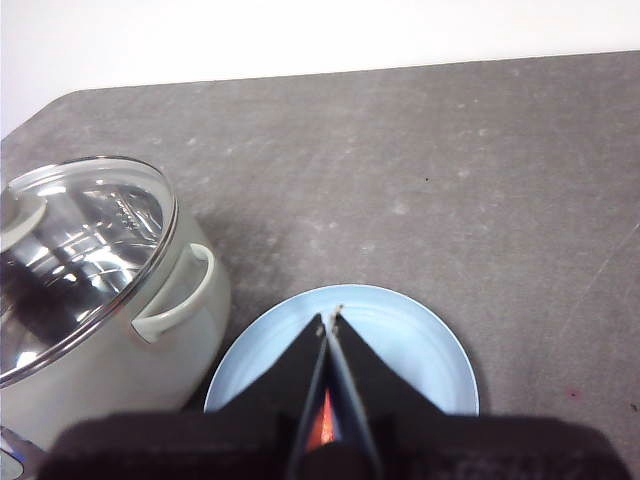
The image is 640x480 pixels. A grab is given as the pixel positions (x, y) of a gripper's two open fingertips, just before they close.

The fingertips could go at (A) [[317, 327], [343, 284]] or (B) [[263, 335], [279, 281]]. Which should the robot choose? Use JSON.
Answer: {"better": "A", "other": "finger_hits_object"}

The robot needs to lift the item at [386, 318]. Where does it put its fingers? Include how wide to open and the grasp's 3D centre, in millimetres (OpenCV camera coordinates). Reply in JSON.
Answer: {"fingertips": [[339, 340], [343, 279]], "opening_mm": 67, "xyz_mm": [12, 63, 405]}

